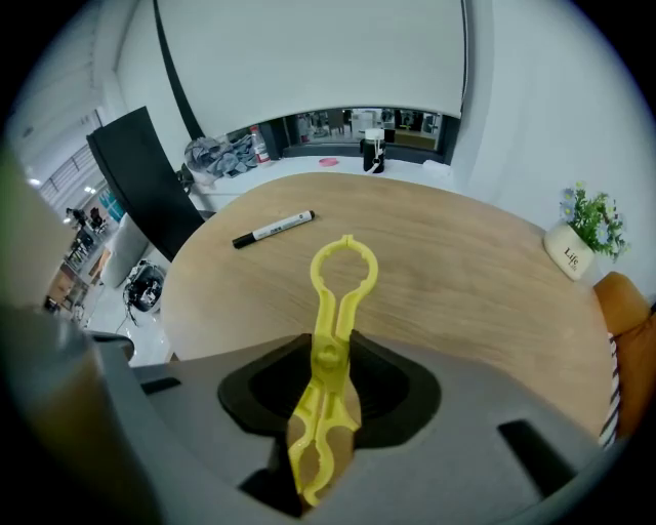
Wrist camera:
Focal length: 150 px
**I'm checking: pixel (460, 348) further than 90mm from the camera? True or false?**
True

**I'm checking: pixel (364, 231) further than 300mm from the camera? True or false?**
False

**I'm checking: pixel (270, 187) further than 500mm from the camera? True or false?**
False

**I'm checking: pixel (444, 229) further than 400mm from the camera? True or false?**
False

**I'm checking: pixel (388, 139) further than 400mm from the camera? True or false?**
True

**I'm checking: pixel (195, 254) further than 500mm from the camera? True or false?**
False

